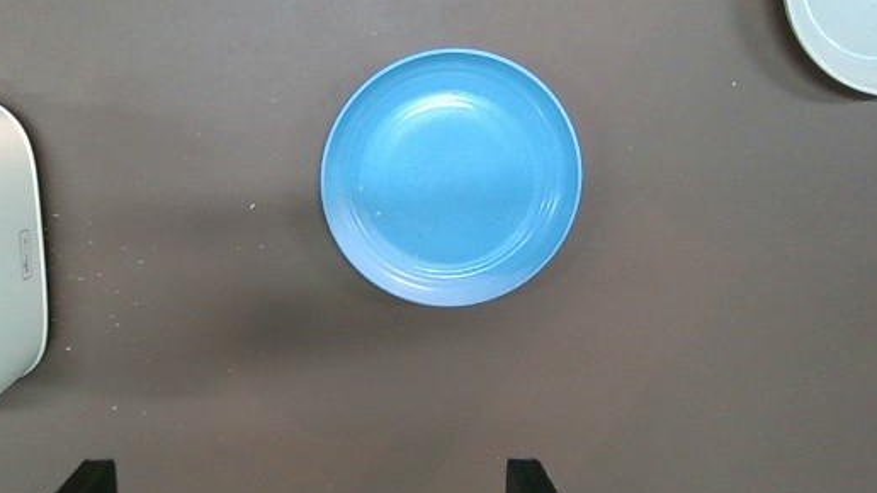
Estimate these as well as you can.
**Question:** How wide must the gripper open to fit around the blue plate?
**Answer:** 19.8 centimeters

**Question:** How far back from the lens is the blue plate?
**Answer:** 51.6 centimeters

